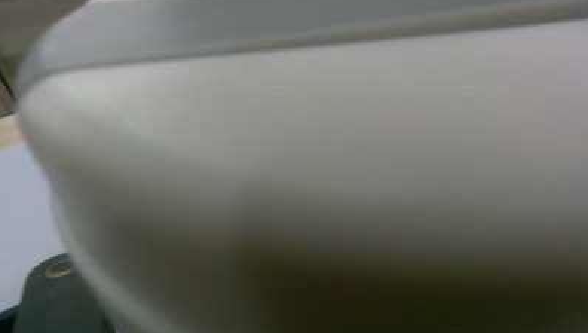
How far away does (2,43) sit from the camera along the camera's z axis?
1014 mm

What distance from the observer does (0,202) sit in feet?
0.576

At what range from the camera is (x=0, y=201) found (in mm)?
176

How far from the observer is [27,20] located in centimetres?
104.2

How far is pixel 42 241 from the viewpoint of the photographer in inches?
6.11

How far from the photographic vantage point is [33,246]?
15.3cm

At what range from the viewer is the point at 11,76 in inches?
41.80

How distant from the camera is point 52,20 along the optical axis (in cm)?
109.0
